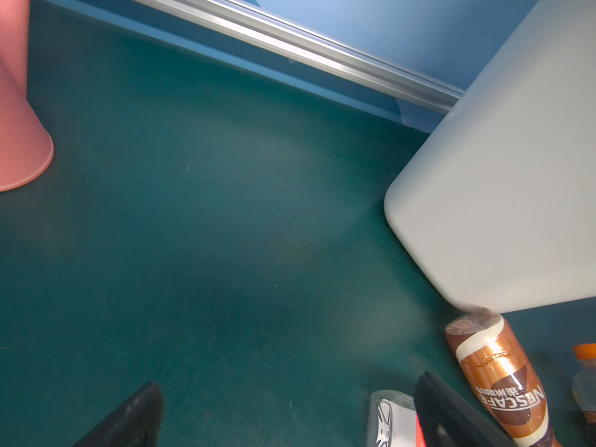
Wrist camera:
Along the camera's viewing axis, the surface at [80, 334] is 18.9 cm out.
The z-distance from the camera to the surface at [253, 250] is 27.0 cm.
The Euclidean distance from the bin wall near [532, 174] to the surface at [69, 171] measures 41.5 cm.
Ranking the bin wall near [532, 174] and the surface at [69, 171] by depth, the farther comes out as the surface at [69, 171].
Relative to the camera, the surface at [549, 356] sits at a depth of 34.0 cm.
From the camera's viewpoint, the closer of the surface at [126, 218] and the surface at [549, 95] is the surface at [549, 95].
